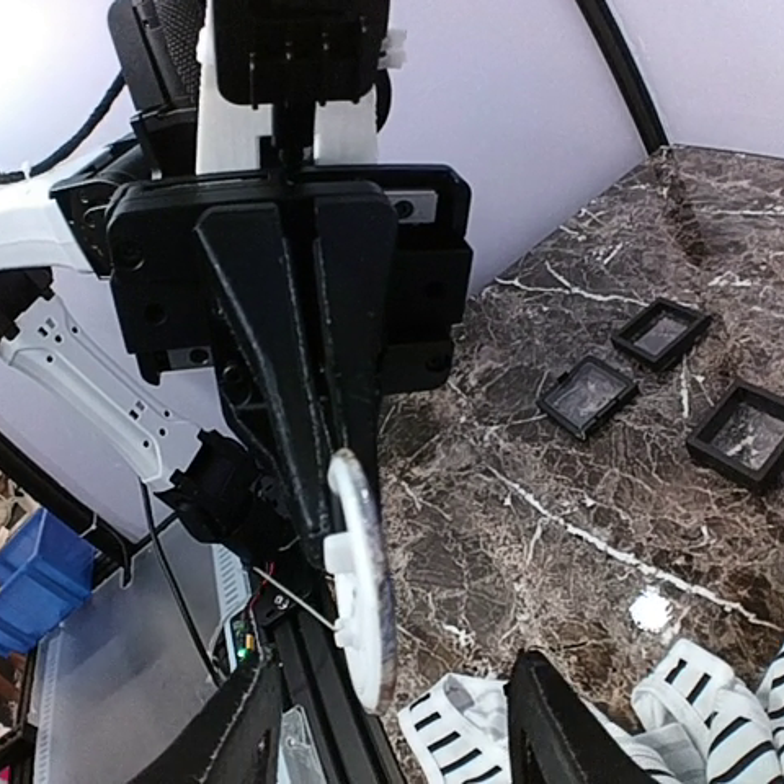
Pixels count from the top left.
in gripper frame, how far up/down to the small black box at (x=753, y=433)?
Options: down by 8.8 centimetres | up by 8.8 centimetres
down by 8.8 centimetres
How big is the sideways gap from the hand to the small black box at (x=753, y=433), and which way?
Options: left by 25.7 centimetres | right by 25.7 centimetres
right by 25.7 centimetres
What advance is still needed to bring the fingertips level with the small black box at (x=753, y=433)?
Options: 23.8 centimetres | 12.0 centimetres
23.8 centimetres
